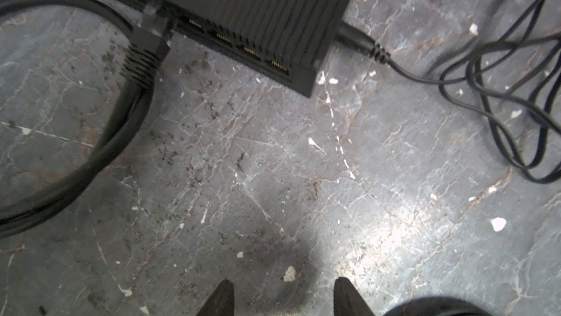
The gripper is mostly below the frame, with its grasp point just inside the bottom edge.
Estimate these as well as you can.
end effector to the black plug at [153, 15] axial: 5.4 cm
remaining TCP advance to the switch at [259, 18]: 4.5 cm
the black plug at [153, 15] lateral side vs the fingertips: left
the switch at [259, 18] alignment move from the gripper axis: left 0.9 cm, up 9.8 cm
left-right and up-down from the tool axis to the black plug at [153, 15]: left 5.6 cm, up 10.0 cm
